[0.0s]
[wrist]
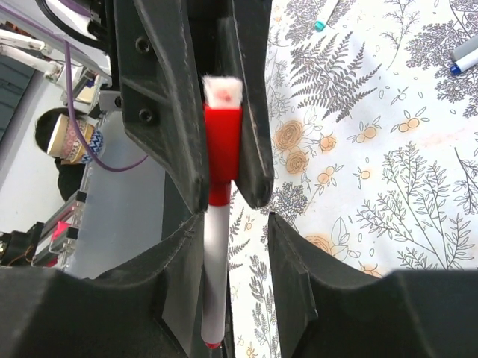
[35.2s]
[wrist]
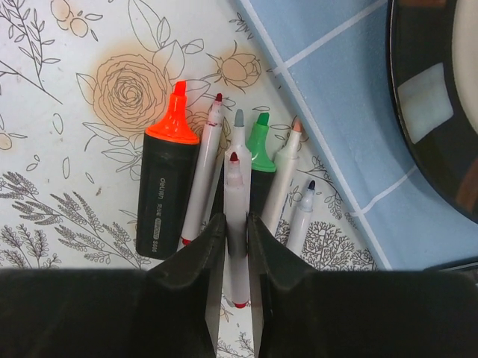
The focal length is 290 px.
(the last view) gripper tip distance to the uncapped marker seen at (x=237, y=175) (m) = 0.035
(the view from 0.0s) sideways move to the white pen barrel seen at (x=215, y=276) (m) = 0.007 to the left
